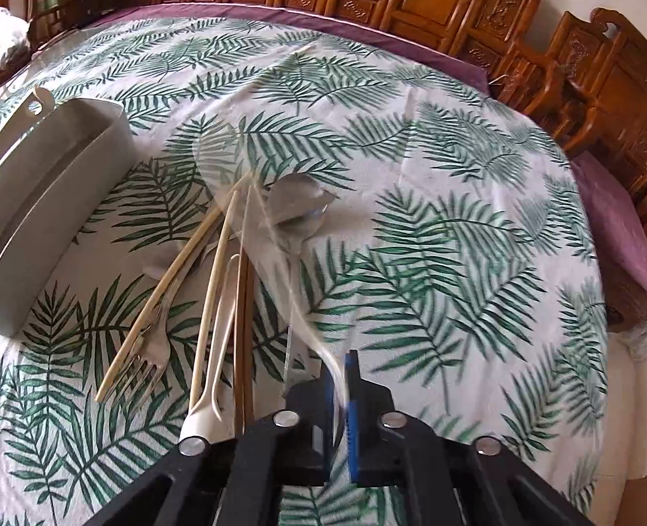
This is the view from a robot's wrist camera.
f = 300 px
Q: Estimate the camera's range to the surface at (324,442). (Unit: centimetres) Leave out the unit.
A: 7.3
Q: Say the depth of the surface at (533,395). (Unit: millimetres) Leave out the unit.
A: 181
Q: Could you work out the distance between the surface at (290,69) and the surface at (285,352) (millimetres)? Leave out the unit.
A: 356
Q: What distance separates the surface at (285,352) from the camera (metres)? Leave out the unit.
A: 0.174
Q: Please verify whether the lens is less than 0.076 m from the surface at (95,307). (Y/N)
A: N
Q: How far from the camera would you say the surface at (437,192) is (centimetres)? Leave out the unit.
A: 26.6
